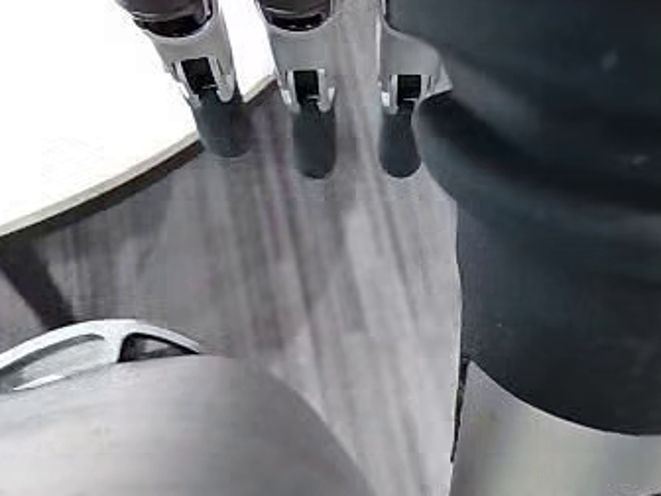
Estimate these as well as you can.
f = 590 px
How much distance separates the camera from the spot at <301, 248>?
About 60.8 centimeters.
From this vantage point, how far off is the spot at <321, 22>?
About 15.7 centimeters.
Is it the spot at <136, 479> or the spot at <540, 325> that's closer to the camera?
The spot at <540, 325>.
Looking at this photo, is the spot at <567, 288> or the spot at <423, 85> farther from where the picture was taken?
The spot at <423, 85>.
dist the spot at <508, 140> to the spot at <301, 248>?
About 55.2 centimeters.
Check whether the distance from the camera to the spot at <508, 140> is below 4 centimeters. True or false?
False.
